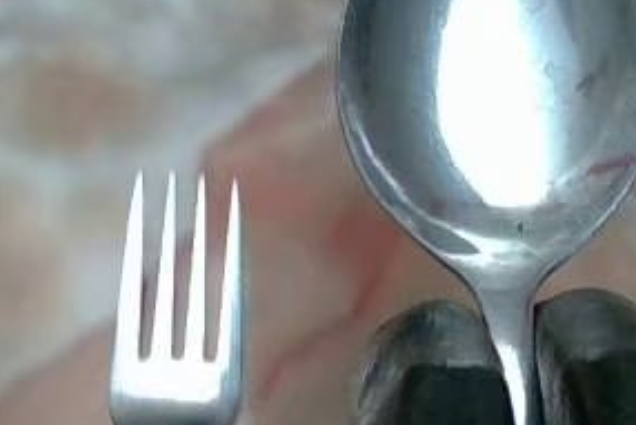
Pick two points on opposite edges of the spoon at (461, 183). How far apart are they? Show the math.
Physical size ≈ 3.4 cm
Edge pixels: (353, 154), (606, 222)
Size in pixels = √((606 - 353)² + (222 - 154)²) = 262 px
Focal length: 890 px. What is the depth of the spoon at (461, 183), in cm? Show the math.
Distance = focal length × physical size / size in pixels = 890 × 3.4 / 262 = 11.5 cm
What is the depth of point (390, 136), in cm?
11.4
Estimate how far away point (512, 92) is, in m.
0.114
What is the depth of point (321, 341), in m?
0.172
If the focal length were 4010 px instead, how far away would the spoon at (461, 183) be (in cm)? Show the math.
Distance = focal length × physical size / size in pixels = 4010 × 3.4 / 262 = 52.0 cm
